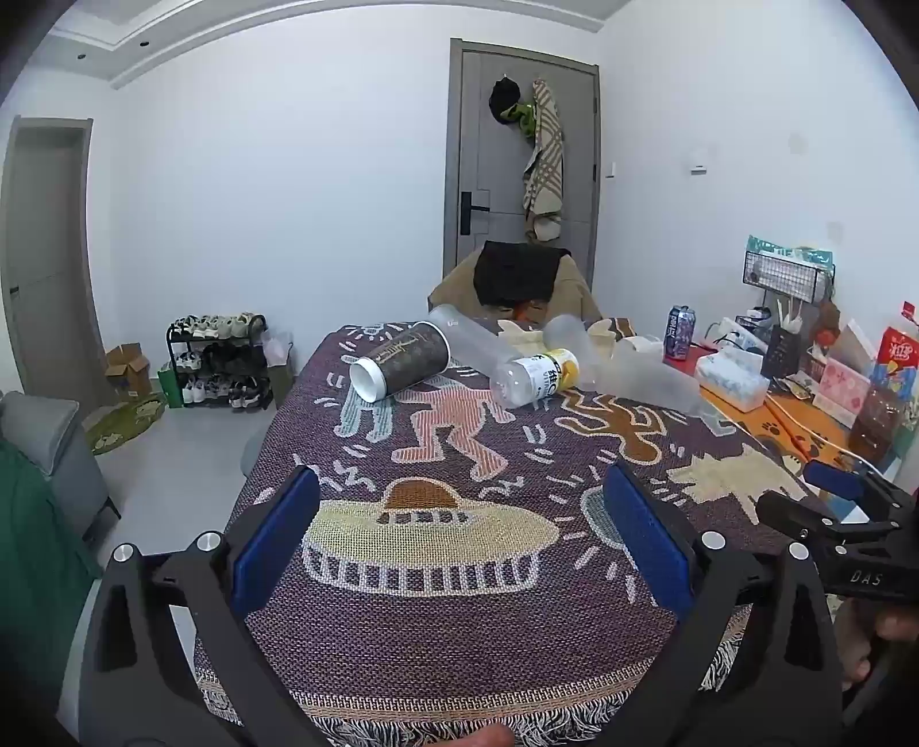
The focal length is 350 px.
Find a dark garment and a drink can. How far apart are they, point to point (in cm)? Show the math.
Dark garment: at (512, 273), depth ≈ 116.8 cm
Drink can: at (681, 322), depth ≈ 65.0 cm
Difference in the image plane ≈ 37.3 cm
Depth difference = 116.8 - 65.0 = 51.8 cm
Straight-line distance = sqrt(difference in the image plane^2 + depth difference^2) = sqrt(37.3^2 + 51.8^2) = 63.8 cm
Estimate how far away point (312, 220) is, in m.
1.648
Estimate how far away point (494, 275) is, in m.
1.190
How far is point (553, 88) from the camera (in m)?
1.494
